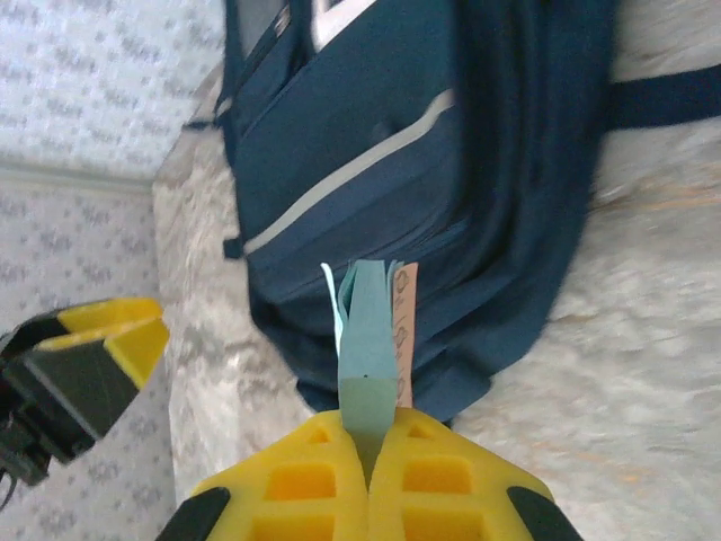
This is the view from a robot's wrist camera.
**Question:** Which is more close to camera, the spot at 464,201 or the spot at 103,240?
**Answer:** The nearer one is the spot at 464,201.

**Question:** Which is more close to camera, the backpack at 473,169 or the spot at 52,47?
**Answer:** The nearer one is the backpack at 473,169.

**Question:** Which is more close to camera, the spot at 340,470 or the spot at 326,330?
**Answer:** The nearer one is the spot at 340,470.

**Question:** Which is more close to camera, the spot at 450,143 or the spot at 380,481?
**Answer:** The nearer one is the spot at 380,481.

